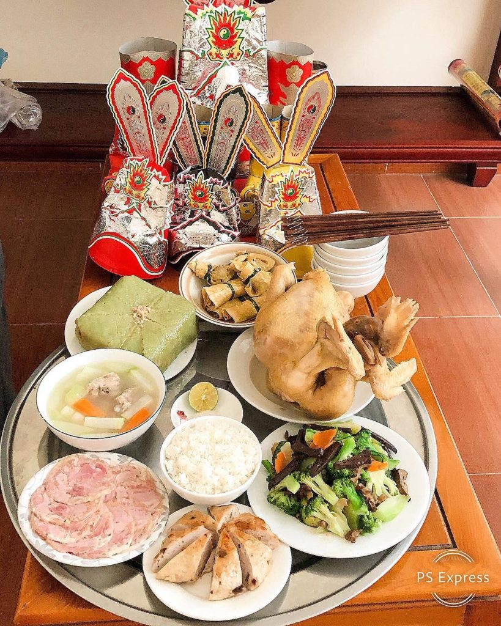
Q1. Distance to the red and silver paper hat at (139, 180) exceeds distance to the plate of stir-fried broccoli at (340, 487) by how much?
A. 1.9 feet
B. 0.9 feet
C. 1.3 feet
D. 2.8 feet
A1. C. 1.3 feet

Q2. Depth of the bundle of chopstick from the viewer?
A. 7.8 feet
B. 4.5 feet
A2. B. 4.5 feet

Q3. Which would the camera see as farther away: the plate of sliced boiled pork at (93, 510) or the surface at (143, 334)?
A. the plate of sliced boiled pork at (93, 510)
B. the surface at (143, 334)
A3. B. the surface at (143, 334)

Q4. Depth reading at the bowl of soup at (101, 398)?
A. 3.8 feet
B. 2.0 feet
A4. A. 3.8 feet

